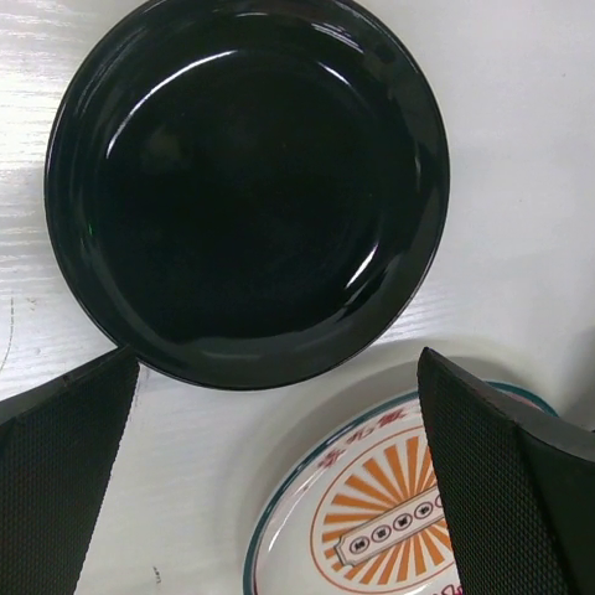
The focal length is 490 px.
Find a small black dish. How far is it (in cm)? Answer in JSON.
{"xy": [248, 155], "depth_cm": 17.6}
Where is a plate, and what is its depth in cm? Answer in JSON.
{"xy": [352, 523], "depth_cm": 27.1}
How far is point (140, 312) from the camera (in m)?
0.18
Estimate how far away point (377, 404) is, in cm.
24.8
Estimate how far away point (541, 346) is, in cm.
26.8
